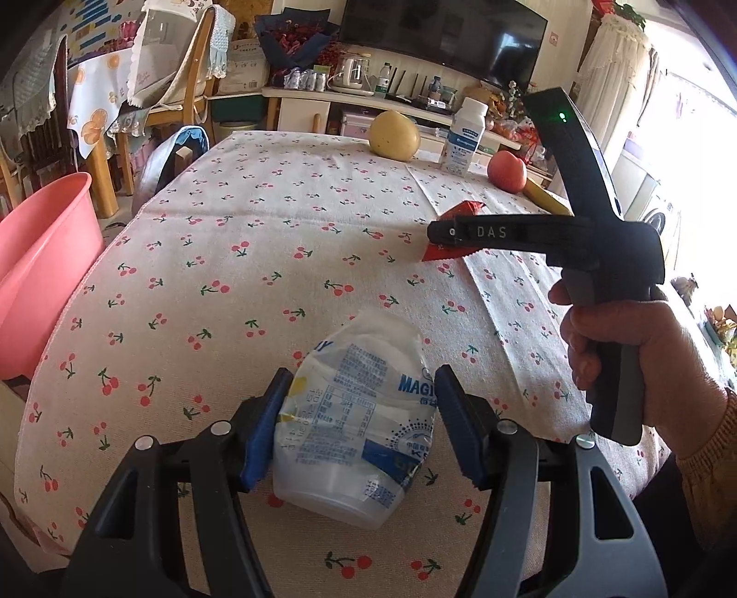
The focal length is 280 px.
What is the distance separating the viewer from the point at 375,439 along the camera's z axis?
0.087 meters

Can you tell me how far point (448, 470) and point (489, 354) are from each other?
8.1 centimetres

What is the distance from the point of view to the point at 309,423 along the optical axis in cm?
8.8

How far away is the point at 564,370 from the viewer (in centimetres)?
16.7

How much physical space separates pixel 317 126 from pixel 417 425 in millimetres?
1436

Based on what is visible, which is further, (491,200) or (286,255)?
(491,200)

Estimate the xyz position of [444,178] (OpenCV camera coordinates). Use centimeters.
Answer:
(12.2, -18.4, 38.6)

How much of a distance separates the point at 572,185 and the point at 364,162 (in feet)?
1.026

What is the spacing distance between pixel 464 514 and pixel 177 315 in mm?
182

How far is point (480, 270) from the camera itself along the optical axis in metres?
0.228

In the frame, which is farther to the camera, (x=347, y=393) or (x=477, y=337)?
(x=477, y=337)

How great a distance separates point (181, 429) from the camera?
0.098 meters

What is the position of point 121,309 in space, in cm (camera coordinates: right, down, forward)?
(-15.2, 0.6, 12.9)

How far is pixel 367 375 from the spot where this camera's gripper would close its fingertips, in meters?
0.027

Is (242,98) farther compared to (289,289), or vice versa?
(242,98)

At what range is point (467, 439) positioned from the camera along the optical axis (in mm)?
76

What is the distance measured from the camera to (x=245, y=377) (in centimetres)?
12.5

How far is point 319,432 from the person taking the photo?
0.085 metres

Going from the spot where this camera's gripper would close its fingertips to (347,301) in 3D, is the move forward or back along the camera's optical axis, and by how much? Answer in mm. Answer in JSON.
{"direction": "forward", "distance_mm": 42}

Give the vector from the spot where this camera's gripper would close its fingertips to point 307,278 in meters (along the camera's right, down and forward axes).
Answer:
(-0.036, -0.049, 0.049)

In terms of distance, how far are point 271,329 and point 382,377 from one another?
0.072 meters

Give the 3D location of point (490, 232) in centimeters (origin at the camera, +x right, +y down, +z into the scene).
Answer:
(6.7, -3.6, 13.6)

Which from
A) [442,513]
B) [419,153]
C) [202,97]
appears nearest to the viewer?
[442,513]

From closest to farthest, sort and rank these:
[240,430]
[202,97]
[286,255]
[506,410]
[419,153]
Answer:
[240,430]
[506,410]
[286,255]
[419,153]
[202,97]

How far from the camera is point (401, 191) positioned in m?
0.312

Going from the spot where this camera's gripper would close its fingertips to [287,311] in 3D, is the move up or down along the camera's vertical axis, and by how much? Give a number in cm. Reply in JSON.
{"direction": "up", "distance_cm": 2.8}

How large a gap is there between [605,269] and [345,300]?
0.146 meters
